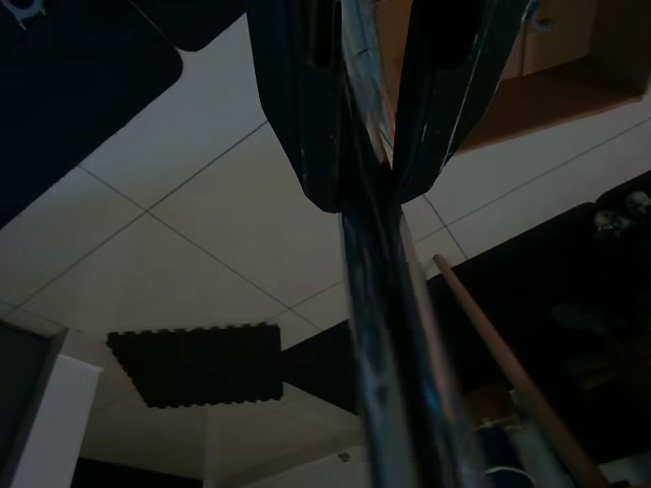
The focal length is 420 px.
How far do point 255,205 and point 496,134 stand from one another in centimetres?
50.3

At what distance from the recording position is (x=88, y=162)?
793 mm

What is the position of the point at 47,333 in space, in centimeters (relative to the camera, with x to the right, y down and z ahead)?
(-75.3, 24.3, 111.4)

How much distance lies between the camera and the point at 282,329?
4.125 feet

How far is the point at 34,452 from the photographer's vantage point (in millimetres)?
926

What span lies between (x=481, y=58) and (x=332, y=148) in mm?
28

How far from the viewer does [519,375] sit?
0.904 meters

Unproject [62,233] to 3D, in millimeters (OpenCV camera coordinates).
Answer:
(-567, -24, 891)

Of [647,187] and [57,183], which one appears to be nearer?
[57,183]

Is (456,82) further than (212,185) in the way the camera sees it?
No

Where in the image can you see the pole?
(386, 340)

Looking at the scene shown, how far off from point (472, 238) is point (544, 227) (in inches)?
7.79

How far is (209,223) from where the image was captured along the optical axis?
929 millimetres

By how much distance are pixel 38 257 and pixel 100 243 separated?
0.143 meters

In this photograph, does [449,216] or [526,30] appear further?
[449,216]

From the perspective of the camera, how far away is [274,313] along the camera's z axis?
119.5 cm

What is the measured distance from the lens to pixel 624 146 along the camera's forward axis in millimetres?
938

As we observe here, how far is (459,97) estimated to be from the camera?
0.069 m
